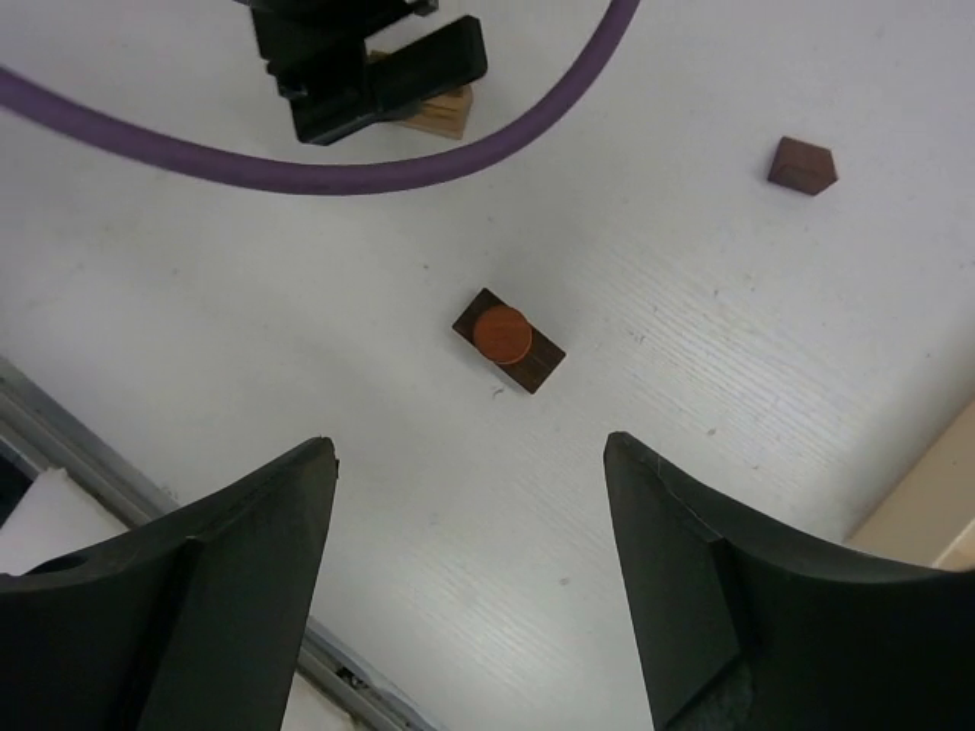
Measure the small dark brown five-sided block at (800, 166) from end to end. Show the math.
True span ≈ 3.5 cm
Edges: (773, 157), (836, 178)
Span in the image = sqrt((836 - 773)^2 + (178 - 157)^2) = 66 px
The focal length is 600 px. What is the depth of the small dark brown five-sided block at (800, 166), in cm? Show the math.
Distance = focal length * true span / span in the image = 600 * 3.5 / 66 = 31.8 cm
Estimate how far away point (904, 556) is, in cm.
29.4
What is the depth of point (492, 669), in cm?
35.9
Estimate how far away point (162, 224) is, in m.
0.383
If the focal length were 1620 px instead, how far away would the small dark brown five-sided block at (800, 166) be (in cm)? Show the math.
Distance = focal length * true span / span in the image = 1620 * 3.5 / 66 = 85.9 cm
